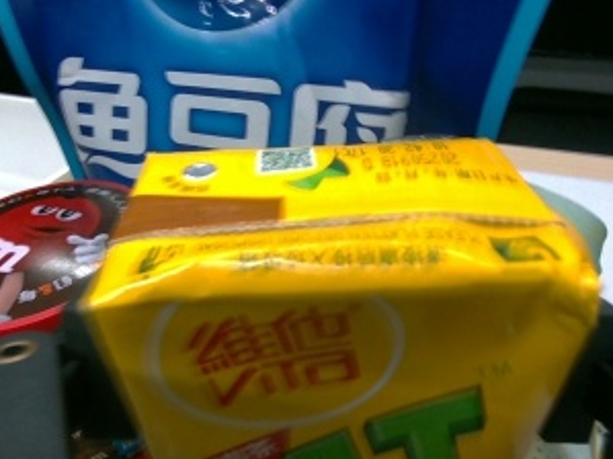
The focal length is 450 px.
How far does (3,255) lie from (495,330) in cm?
11.3

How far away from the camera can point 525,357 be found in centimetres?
6.8

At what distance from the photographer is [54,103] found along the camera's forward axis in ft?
0.502

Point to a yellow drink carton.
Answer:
[337,322]

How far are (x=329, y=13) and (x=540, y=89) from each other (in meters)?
1.155

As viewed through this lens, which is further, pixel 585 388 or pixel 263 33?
pixel 263 33

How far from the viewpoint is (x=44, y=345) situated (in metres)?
0.067

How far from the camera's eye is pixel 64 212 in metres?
0.123

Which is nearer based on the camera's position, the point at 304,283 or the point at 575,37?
the point at 304,283

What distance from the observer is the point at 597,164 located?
424 mm

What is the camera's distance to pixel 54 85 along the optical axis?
14.8 centimetres

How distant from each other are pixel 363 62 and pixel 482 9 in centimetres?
2.9

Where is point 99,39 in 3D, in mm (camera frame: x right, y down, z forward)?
(-66, -61, 138)

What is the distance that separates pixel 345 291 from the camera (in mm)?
61

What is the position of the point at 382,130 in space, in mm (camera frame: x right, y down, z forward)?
(20, -26, 119)

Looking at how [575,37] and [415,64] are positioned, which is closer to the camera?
[415,64]

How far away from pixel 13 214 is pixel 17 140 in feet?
1.004

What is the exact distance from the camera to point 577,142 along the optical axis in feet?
2.982
